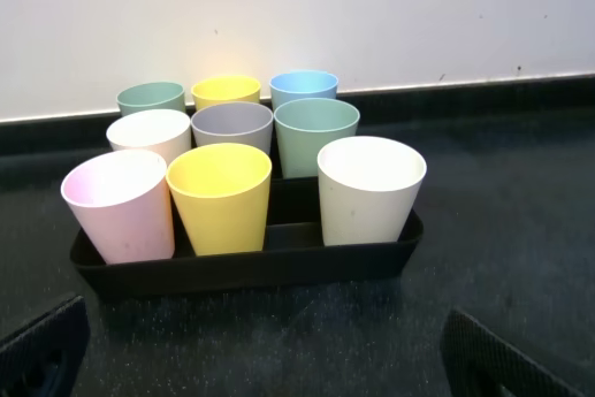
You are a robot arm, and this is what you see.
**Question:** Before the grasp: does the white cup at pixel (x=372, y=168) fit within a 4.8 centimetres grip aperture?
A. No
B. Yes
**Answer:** A.

